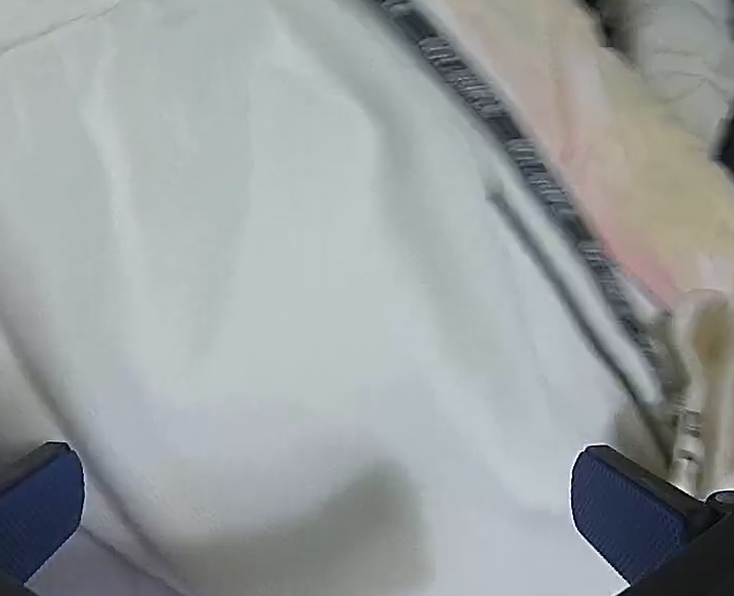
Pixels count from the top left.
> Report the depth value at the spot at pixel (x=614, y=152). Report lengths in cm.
Roughly 56.4 centimeters.
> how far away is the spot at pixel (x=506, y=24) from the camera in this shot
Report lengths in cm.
I'd say 51.5 centimeters.
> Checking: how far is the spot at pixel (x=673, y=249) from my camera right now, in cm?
Roughly 55.9 centimeters.
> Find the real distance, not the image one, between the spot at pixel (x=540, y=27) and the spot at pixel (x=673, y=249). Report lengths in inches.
Looks like 7.8 inches.
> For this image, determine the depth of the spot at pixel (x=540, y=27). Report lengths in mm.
Around 544 millimeters.
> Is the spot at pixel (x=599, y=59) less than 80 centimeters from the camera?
Yep
